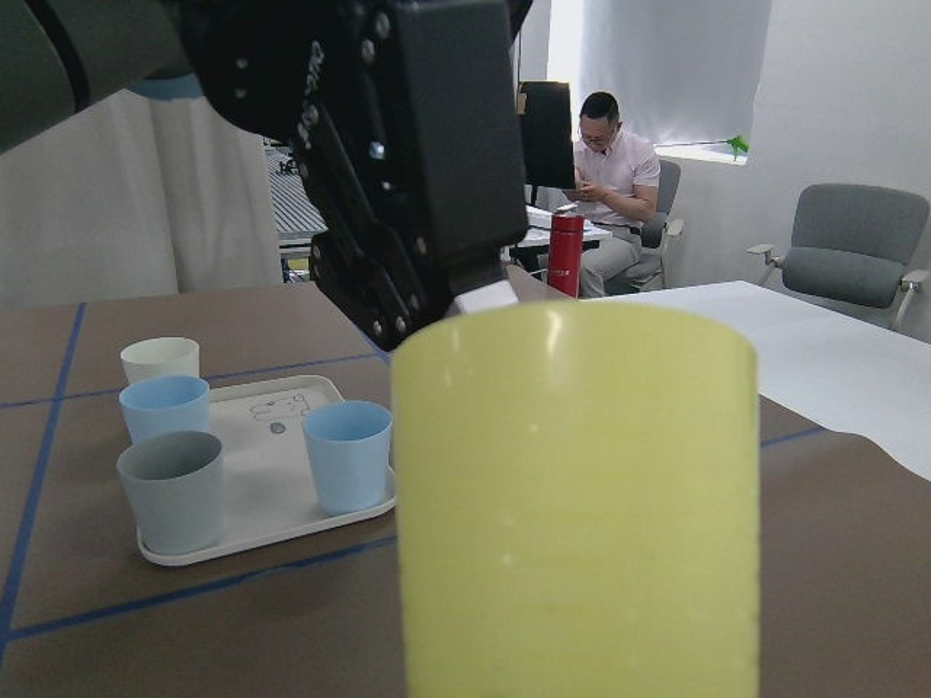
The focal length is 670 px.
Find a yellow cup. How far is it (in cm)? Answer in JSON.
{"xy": [576, 447], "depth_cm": 12.0}
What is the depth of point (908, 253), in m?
2.417
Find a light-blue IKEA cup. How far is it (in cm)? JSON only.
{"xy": [160, 406], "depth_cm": 64.6}
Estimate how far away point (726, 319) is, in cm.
143.6
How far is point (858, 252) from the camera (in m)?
2.528
